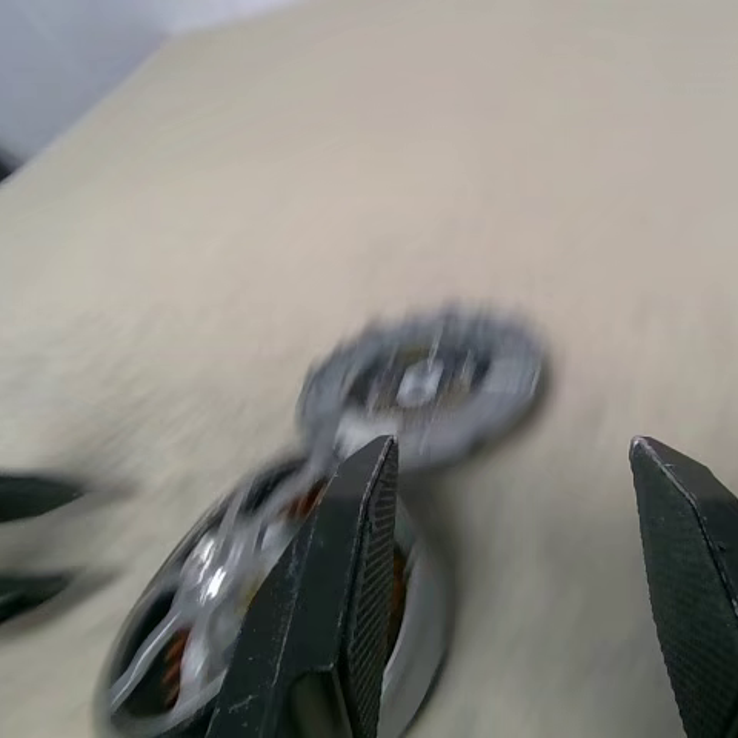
What width must the gripper clear to close on the grey round metal motor housing at (443,380)? Answer: Roughly 8.6 centimetres.
depth of the grey round metal motor housing at (443,380) Answer: Roughly 21.0 centimetres.
